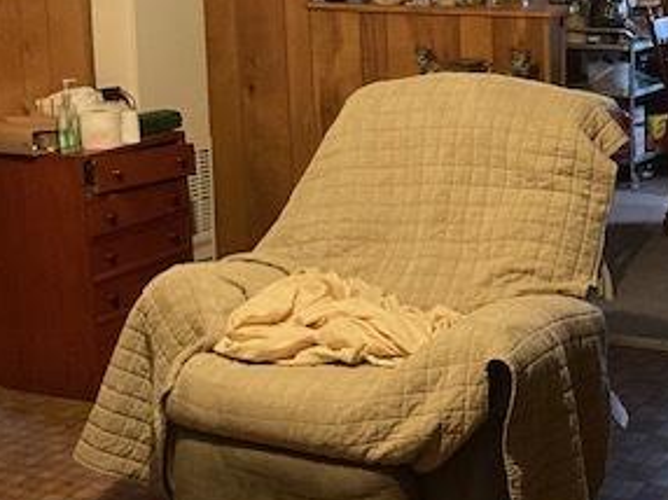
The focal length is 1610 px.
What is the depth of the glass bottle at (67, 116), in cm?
457.8
